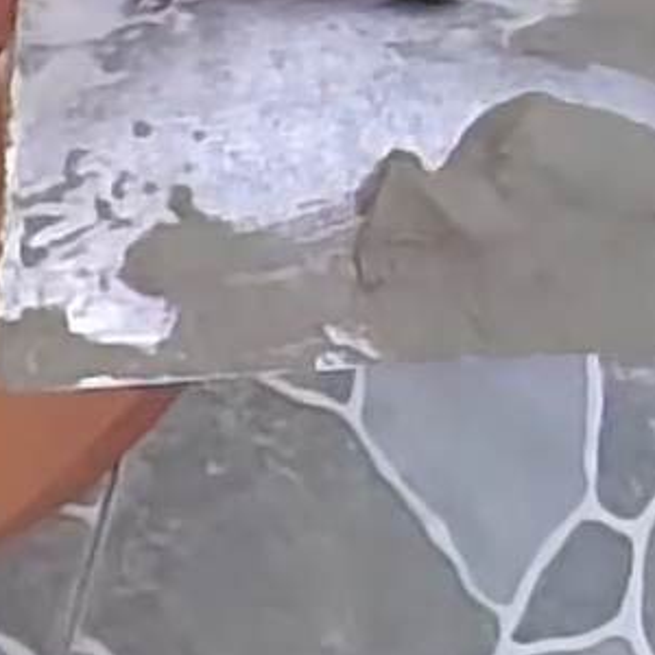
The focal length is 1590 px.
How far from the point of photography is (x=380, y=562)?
56.9 cm

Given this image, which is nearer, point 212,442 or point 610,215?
point 610,215

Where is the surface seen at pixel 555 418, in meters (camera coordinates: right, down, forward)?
(0.082, 0.032, 0.576)

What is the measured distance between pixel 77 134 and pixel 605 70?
0.279 feet

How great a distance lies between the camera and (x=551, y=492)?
0.574m

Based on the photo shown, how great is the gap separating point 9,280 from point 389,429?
0.351 metres

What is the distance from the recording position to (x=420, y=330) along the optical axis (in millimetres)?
236

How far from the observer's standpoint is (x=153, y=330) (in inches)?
9.01

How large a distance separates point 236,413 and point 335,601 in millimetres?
74

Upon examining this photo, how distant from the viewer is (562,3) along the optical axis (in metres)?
0.258

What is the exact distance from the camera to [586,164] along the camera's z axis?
238 mm

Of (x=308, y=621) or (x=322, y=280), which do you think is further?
(x=308, y=621)

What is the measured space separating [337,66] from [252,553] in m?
0.343

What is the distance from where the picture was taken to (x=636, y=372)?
577 millimetres

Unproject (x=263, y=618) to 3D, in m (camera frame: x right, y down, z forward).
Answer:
(-0.023, 0.101, 0.567)

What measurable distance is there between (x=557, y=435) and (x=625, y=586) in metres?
0.057

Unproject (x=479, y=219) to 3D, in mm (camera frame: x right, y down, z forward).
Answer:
(22, -16, 235)

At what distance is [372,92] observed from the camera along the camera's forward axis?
0.248 metres

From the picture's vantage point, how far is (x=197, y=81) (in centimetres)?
24.4

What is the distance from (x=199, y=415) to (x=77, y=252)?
0.341m
